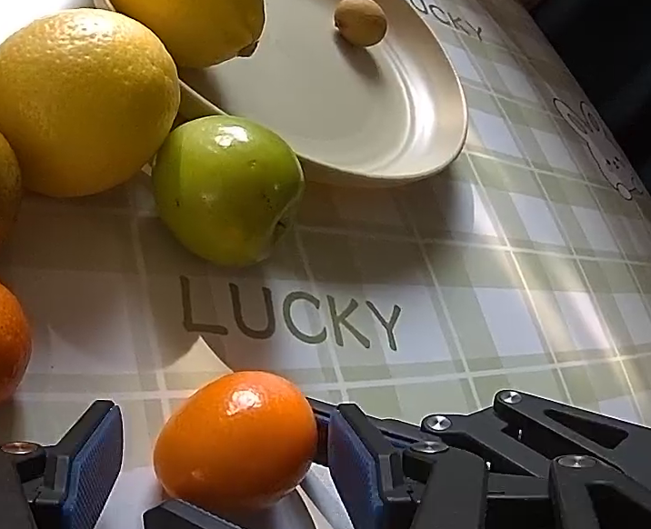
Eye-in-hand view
Operator: What's the distance to the point at [432, 474] from the camera position? (Unit: cm) Answer in a sentence.
Robot: The distance between the lens and the point at [432, 474] is 9.5 centimetres.
Operator: Next: the point at [124, 478] or the point at [551, 146], which is closer to the camera? Answer in a sentence.
Robot: Measured from the camera, the closer of the point at [124, 478] and the point at [551, 146] is the point at [124, 478].
Operator: what is distance of the point at [197, 424] to the camera
(Unit: cm) Answer in a sentence.
Robot: The point at [197, 424] is at a depth of 15.7 centimetres.
Operator: Distance between the point at [432, 474] and the point at [197, 424] please
(Unit: cm) Answer in a sentence.
Robot: Going straight from the point at [432, 474] to the point at [197, 424] covers 7.7 centimetres.
Operator: Please report the distance between the lens and the point at [617, 267]. (Unit: cm) Answer in a sentence.
Robot: The point at [617, 267] has a depth from the camera of 39.2 centimetres.
